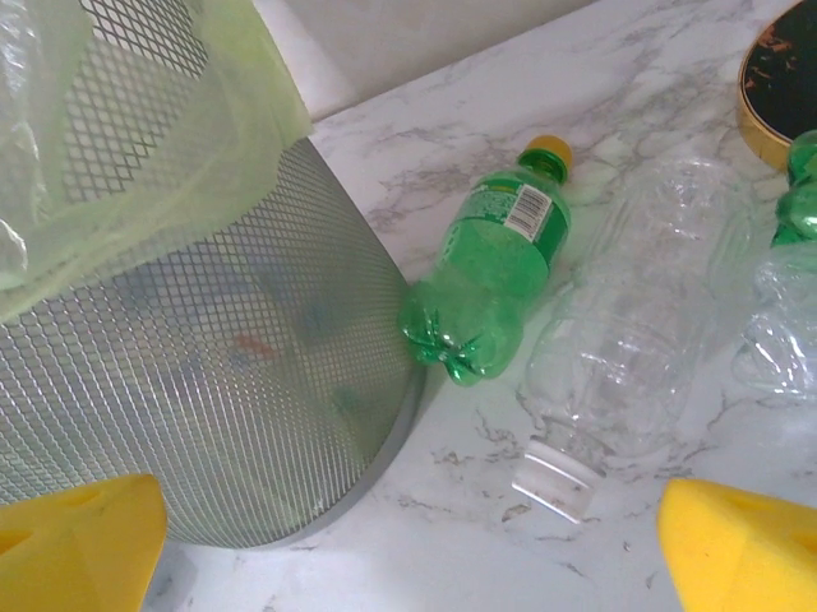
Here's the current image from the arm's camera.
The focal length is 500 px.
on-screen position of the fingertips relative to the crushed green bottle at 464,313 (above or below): below
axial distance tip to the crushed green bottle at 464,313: 14.2 centimeters
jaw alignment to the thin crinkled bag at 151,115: left 6.6 centimeters / up 6.4 centimeters
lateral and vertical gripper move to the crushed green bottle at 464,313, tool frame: right 2.4 centimeters / down 2.7 centimeters
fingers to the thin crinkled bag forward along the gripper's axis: 6.5 centimeters
